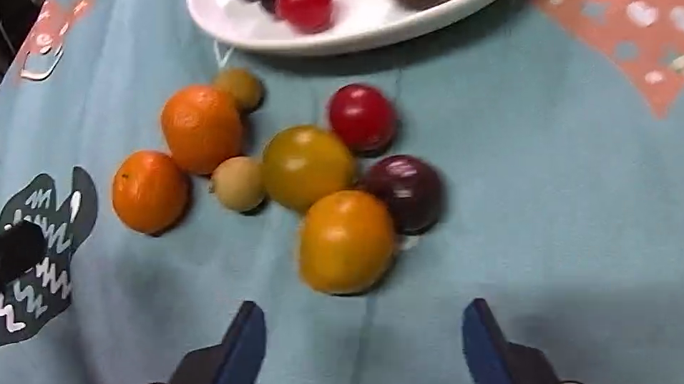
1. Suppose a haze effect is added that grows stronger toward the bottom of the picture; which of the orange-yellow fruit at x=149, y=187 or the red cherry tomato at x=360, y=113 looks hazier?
The orange-yellow fruit
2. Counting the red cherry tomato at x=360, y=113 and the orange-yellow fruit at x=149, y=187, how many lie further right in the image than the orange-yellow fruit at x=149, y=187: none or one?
One
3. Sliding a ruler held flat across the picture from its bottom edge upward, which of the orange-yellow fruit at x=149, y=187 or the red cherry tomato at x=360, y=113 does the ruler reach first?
The orange-yellow fruit
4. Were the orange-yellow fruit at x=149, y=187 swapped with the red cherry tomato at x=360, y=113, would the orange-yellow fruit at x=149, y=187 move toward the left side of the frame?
No
